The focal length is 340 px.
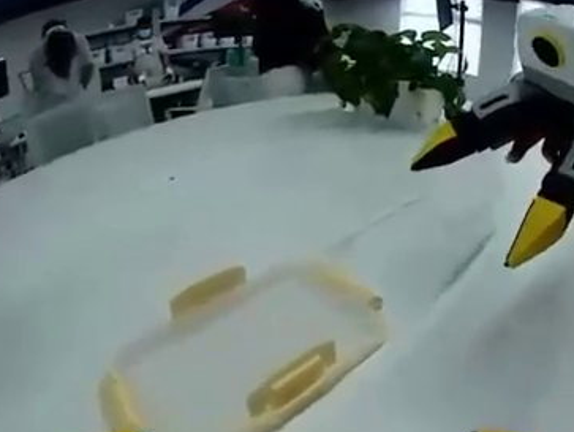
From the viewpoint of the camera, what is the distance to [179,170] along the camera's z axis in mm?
552

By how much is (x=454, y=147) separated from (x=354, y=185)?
0.695ft

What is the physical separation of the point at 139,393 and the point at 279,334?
0.10 metres

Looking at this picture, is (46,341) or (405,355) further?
(46,341)

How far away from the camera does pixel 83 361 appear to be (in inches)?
7.78

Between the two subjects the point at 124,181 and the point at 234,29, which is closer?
the point at 124,181

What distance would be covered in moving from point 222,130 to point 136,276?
59.5 centimetres

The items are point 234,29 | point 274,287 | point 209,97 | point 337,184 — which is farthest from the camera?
point 234,29

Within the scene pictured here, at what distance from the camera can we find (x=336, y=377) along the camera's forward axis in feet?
0.60

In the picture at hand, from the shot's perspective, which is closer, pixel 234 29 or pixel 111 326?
pixel 111 326

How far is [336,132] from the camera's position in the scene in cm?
73.8

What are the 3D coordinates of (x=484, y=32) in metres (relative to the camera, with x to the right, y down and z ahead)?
(2.782, -2.952, 3.869)

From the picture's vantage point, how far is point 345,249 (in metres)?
0.31

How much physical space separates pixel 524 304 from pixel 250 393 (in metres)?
0.23

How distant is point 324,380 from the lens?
18.0 centimetres

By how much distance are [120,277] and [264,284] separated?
0.464 feet

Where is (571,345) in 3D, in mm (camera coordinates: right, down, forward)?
(223, 91, 178)

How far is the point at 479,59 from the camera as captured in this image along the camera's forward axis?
13.298ft

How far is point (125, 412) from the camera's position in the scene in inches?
6.37

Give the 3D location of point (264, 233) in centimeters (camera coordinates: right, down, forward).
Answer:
(-2.2, 1.7, 34.0)

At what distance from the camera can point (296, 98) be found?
4.334 ft

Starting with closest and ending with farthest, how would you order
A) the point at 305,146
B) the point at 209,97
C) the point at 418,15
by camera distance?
the point at 305,146
the point at 209,97
the point at 418,15

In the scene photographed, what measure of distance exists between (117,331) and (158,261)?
92 millimetres
